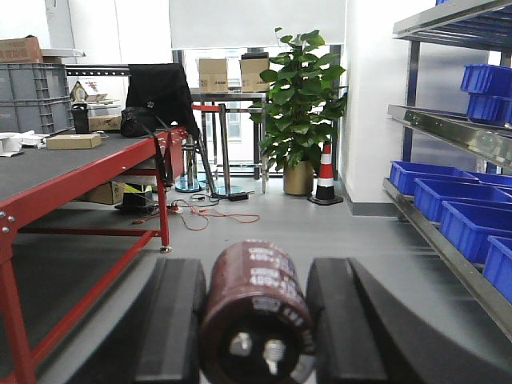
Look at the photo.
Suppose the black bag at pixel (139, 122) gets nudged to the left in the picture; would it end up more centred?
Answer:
no
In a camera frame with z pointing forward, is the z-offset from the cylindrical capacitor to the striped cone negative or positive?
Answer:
positive
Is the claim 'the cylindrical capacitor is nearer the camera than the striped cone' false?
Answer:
no
